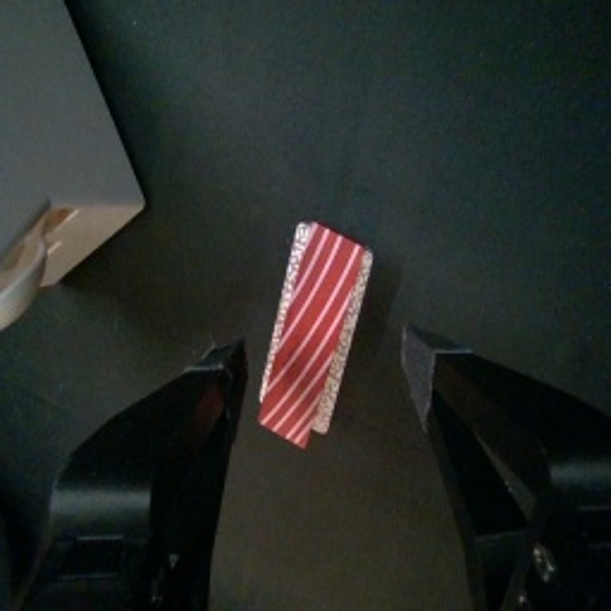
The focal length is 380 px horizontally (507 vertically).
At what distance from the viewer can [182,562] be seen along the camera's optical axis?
0.099m

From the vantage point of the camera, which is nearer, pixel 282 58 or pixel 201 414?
pixel 201 414

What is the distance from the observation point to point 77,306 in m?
0.226

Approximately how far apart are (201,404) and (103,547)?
0.109ft

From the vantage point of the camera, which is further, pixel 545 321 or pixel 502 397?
pixel 545 321

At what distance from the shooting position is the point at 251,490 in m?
0.215

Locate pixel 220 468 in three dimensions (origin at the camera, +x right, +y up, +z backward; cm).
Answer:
(-2.6, -3.8, -11.5)

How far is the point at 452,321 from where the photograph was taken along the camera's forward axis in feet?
0.587

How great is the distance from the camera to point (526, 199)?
16.6 cm

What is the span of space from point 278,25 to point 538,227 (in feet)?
0.462

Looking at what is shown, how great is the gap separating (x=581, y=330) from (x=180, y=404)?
17.2cm

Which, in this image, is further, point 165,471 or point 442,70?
point 442,70

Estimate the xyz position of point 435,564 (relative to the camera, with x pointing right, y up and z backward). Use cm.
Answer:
(6.9, -10.2, -19.6)

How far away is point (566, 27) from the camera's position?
155mm

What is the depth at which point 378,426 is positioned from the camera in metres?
0.194

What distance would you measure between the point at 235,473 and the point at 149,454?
14.8 centimetres

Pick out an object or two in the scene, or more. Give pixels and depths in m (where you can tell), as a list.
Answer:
- salmon sushi (313, 335)
- desk (476, 168): 0.169 m

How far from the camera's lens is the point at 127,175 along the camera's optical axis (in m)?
0.191
